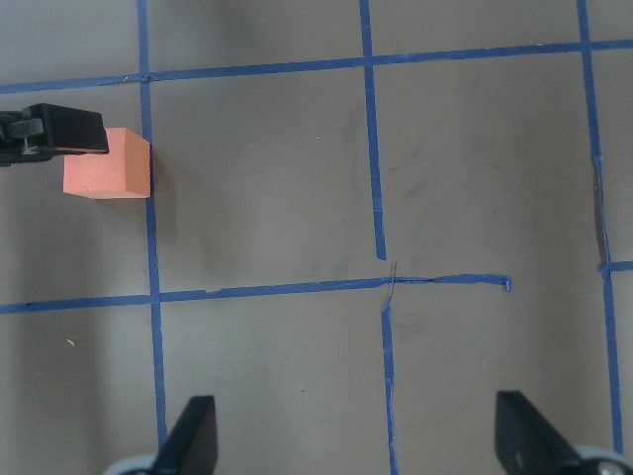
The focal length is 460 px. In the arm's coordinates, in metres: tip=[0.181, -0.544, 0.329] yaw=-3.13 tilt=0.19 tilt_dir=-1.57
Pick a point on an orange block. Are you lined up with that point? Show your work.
Orange block: pixel (117, 173)
Where the gripper would land: (333, 321)
Offset right in the picture ≈ -0.201 m
Offset up in the picture ≈ 0.148 m
Picture right, in the arm's axes = (cos(yaw), sin(yaw)) = (cos(-3.13), sin(-3.13)) = (-1.000, -0.012)
Picture up, in the arm's axes = (-sin(yaw), cos(yaw)) = (0.012, -1.000)
Move = offset right · picture right + offset up · picture up = -0.201 · (-1.000, -0.012) + 0.148 · (0.012, -1.000) = (0.203, -0.146) m
New position = tip + move = (0.181, -0.544) + (0.203, -0.146) = (0.384, -0.690) m
Length of the move = √(0.203² + (-0.146)²) = 0.250 m
Lined up (within 0.02 m)? 0.250 ≥ 0.02, so no
